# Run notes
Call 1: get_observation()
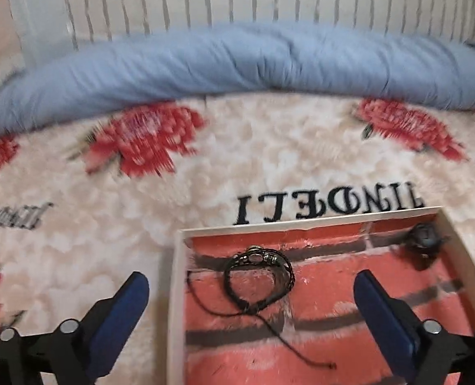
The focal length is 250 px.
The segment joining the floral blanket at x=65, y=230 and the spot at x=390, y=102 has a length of 746 millimetres.
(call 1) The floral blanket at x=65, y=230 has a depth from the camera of 299 millimetres.
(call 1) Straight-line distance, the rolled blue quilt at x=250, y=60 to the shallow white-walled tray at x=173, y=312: 520 millimetres.
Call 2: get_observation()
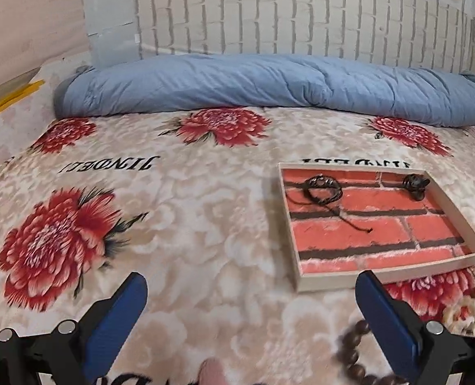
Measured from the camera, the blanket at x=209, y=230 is 361 millimetres away.
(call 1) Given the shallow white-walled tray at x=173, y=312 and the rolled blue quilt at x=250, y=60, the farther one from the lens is the rolled blue quilt.
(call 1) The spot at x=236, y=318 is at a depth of 211 millimetres.
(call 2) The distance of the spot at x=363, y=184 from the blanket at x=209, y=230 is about 298 millimetres.
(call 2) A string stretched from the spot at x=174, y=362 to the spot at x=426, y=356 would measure 235 millimetres.
